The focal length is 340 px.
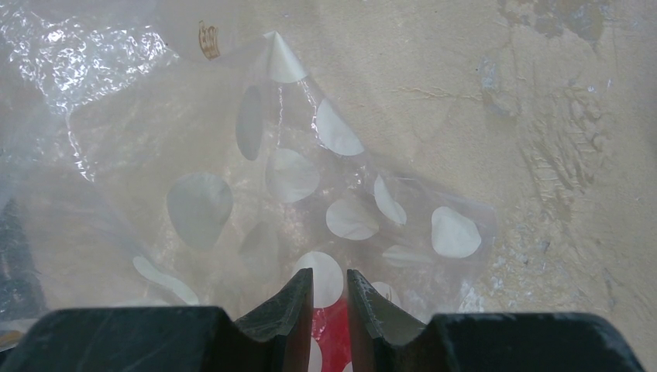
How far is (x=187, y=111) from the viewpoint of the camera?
16.4cm

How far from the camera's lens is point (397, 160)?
0.236 metres

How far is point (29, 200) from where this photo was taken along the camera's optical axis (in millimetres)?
247

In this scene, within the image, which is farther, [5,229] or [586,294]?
[5,229]

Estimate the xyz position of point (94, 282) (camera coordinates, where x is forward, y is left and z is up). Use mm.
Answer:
(243, 175, -68)

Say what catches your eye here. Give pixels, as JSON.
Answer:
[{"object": "crinkled clear polka-dot zip-top bag", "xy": [310, 178]}]

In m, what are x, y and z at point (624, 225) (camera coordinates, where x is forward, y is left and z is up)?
(0.226, -0.197, -0.024)

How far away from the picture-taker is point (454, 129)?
0.772 ft

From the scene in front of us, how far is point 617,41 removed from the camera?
23.2cm

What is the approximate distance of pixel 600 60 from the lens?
0.232 metres

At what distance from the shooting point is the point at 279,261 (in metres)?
0.156

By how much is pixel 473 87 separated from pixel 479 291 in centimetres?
14.2

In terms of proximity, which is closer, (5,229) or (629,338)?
(629,338)

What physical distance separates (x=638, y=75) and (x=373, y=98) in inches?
7.25

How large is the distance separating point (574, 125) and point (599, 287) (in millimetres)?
112

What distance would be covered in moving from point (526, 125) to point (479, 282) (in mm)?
114

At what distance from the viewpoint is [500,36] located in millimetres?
236
